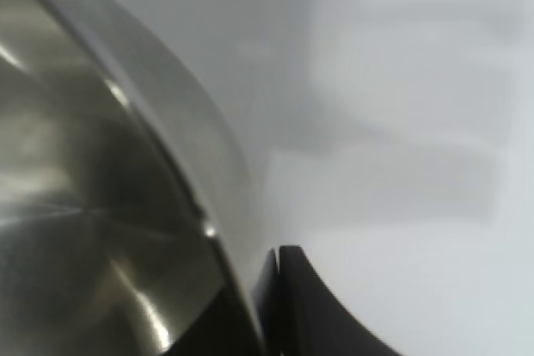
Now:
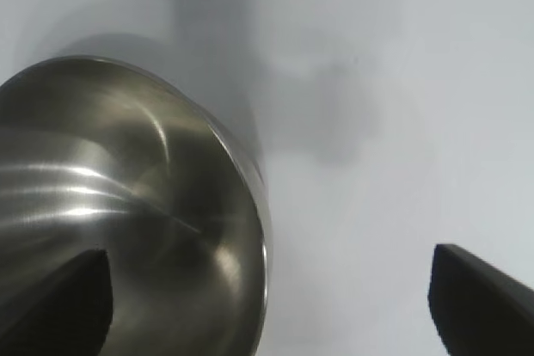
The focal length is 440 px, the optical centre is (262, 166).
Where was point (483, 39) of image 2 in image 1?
out of view
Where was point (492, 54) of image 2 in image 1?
out of view
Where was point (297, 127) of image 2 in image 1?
[257, 46]
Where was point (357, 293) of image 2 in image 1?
[352, 281]
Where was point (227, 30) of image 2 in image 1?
out of view
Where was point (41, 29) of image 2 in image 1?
out of view
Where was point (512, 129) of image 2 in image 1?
out of view
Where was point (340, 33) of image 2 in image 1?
out of view
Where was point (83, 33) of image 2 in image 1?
out of view
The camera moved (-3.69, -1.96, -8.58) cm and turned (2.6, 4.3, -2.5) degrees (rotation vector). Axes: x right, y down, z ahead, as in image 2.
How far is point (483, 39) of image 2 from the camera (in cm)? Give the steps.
Match in image 1: out of view, so can't triangulate
Estimated depth: about 25.0 cm
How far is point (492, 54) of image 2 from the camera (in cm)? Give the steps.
Match in image 1: out of view, so can't triangulate
Estimated depth: about 24.9 cm
